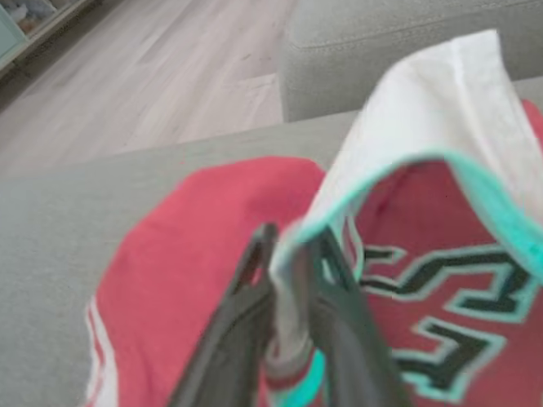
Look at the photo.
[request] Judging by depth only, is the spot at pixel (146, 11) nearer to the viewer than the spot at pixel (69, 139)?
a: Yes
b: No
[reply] b
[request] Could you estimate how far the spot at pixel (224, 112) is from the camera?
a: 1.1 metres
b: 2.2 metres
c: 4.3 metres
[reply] a
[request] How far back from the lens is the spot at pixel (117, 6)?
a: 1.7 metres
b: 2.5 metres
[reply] b
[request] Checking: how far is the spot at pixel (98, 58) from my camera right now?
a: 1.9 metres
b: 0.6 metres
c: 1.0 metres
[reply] a
